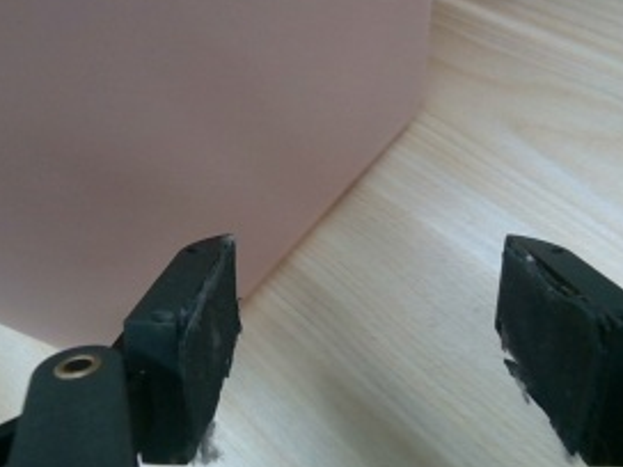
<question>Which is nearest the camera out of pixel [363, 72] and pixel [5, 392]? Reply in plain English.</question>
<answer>Pixel [363, 72] is the nearer one.</answer>
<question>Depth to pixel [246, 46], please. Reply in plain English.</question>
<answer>The depth is 9.2cm.</answer>
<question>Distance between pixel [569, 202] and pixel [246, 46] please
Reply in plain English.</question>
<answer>Estimated: 12.0cm.</answer>
